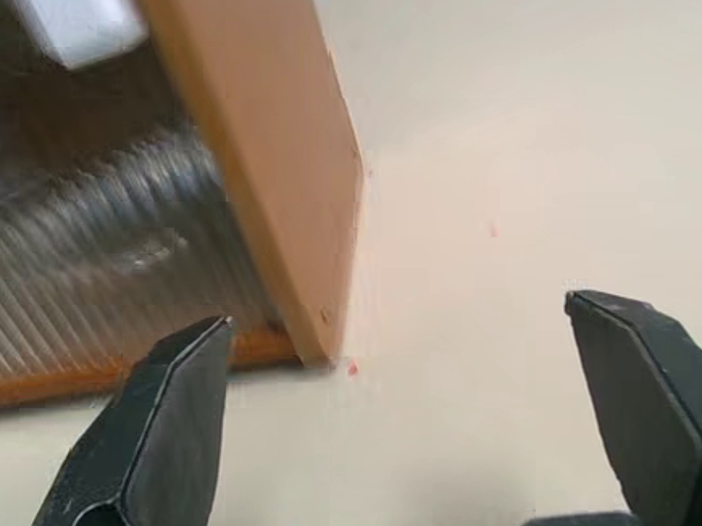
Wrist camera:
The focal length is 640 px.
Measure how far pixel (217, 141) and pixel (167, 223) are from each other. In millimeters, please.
approx. 36 mm

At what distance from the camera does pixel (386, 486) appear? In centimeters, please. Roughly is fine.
approx. 16 cm

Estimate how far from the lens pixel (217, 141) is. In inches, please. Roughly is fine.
approx. 6 in

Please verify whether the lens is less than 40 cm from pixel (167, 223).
yes

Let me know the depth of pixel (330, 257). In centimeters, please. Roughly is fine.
approx. 23 cm

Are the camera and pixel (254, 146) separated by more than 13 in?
no

